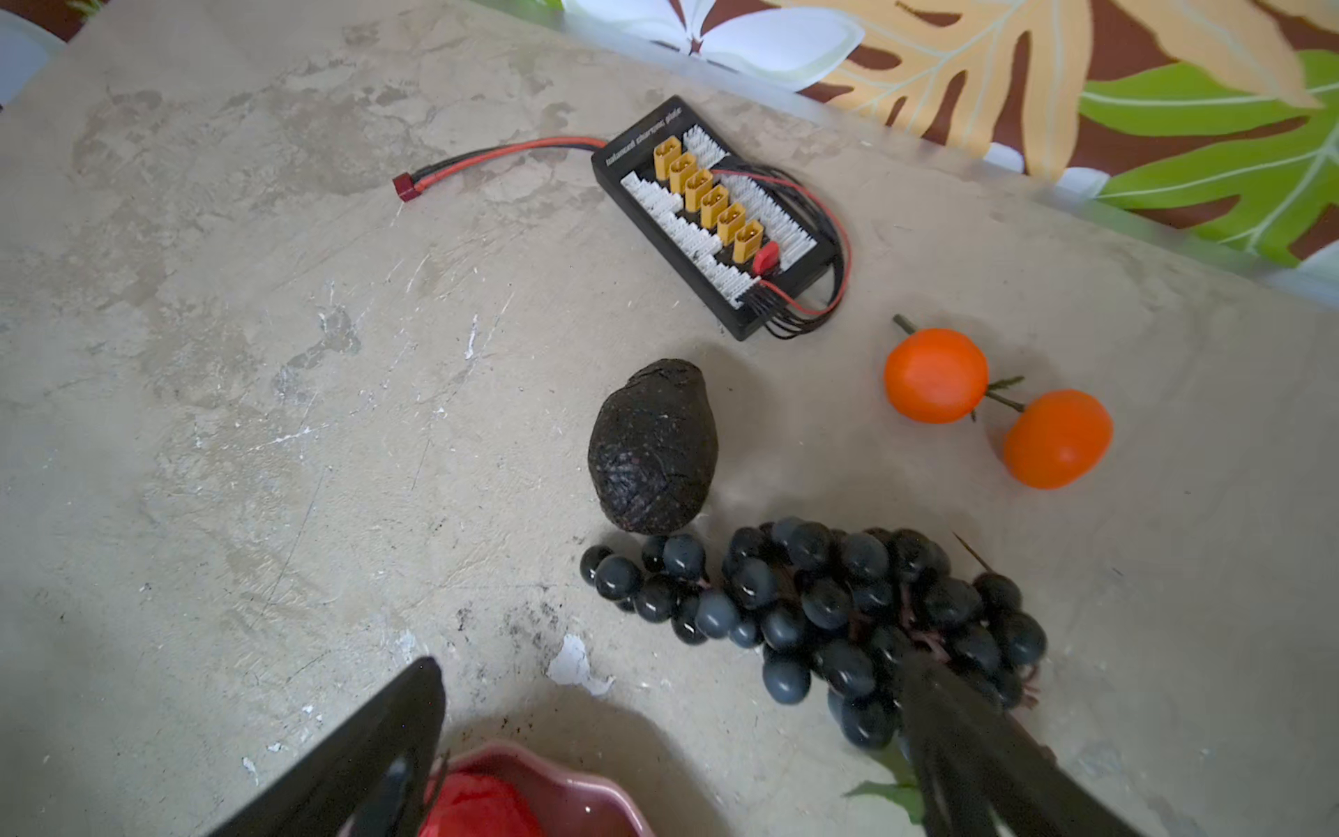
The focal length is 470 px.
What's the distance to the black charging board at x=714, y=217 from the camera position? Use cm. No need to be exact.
26 centimeters

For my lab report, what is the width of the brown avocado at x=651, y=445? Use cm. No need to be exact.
6 centimeters

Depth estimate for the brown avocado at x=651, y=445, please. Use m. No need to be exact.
0.19 meters

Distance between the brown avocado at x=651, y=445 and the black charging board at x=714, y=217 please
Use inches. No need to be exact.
5 inches

